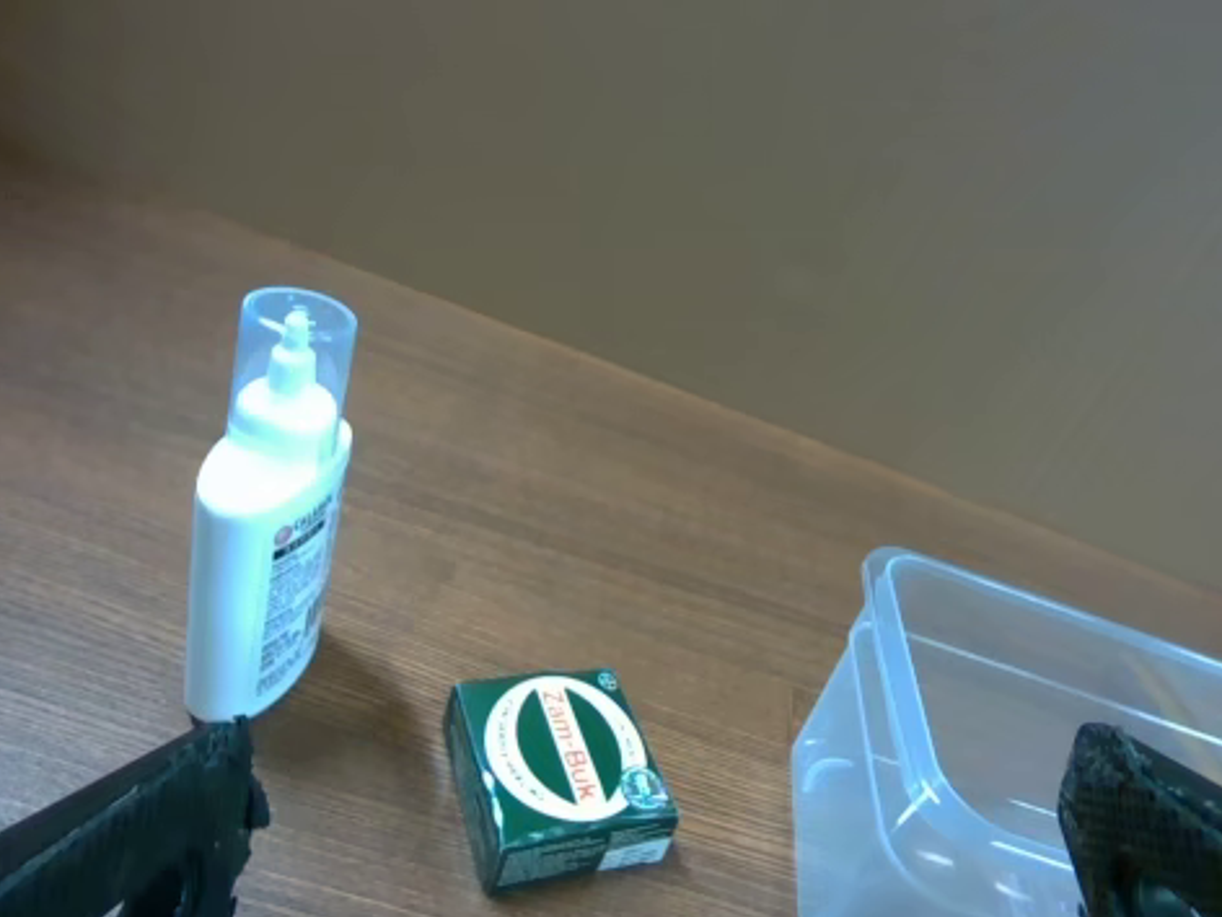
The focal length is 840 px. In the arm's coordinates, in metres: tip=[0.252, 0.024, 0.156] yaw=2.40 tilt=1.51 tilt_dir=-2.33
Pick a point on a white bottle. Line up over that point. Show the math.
White bottle: pixel (270, 521)
Where the gripper would land: below the image
Error right in the image: about -0.084 m
Error up in the image: about 0.126 m
Image right, in the arm's axes = (cos(yaw), sin(yaw)) = (cos(2.40), sin(2.40)) = (-0.737, 0.675)
Image up, in the arm's axes = (-sin(yaw), cos(yaw)) = (-0.675, -0.737)
Move = error right * image right + error up * image up = -0.084 * (-0.737, 0.675) + 0.126 * (-0.675, -0.737) = (-0.023, -0.150) m
Target = tip + move = (0.252, 0.024) + (-0.023, -0.150) = (0.229, -0.126) m
Distance to move = sqrt((-0.023)^2 + (-0.150)^2) = 0.152 m
Lined up before moving (within 0.02 m)? 0.152 >= 0.02, so no
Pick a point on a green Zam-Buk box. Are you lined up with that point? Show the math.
Green Zam-Buk box: pixel (563, 781)
Where the gripper would land: below the image
Error right in the image: about 0.018 m
Error up in the image: about 0.115 m
Image right, in the arm's axes = (cos(yaw), sin(yaw)) = (cos(2.40), sin(2.40)) = (-0.737, 0.675)
Image up, in the arm's axes = (-sin(yaw), cos(yaw)) = (-0.675, -0.737)
Move = error right * image right + error up * image up = 0.018 * (-0.737, 0.675) + 0.115 * (-0.675, -0.737) = (-0.091, -0.073) m
Target = tip + move = (0.252, 0.024) + (-0.091, -0.073) = (0.161, -0.049) m
Distance to move = sqrt((-0.091)^2 + (-0.073)^2) = 0.117 m
Lined up (within 0.02 m)? 0.117 >= 0.02, so no
